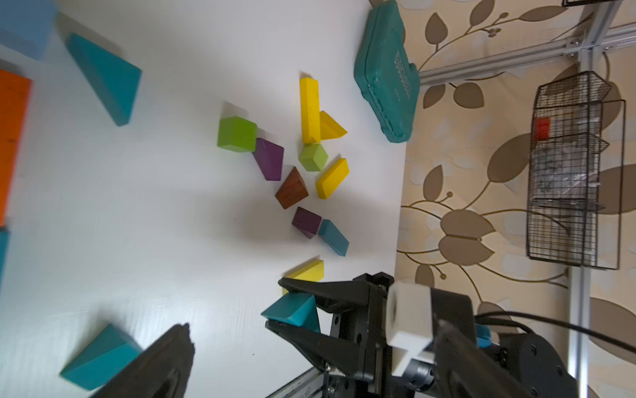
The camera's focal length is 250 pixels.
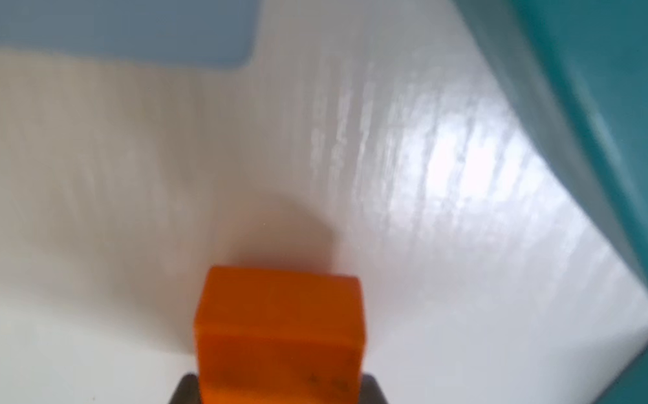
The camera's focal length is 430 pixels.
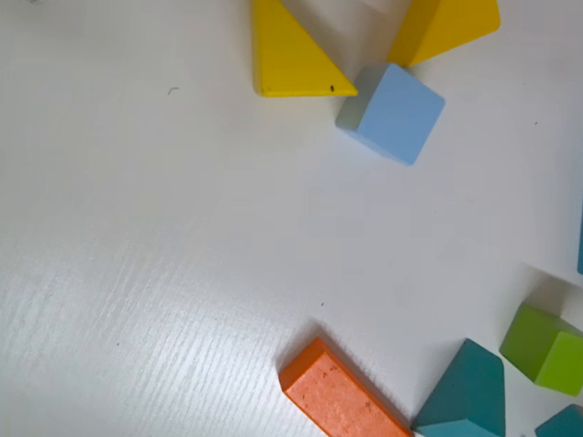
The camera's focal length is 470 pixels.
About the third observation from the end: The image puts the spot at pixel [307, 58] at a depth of 0.38 meters.
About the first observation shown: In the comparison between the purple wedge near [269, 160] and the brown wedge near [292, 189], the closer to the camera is the purple wedge.
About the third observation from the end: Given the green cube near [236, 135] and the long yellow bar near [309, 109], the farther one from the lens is the long yellow bar.
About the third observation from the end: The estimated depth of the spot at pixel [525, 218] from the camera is 0.65 meters.
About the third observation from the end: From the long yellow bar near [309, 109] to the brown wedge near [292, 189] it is 0.12 meters.
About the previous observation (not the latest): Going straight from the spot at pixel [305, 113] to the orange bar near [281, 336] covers 0.03 meters.
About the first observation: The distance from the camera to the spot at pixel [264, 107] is 0.32 meters.
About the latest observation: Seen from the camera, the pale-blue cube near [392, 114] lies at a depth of 0.19 meters.
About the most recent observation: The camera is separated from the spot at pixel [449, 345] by 0.26 meters.
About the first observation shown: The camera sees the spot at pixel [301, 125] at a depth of 0.38 meters.
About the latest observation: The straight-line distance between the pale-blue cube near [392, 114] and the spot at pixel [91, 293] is 0.15 meters.
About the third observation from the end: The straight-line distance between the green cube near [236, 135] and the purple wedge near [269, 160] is 0.05 meters.
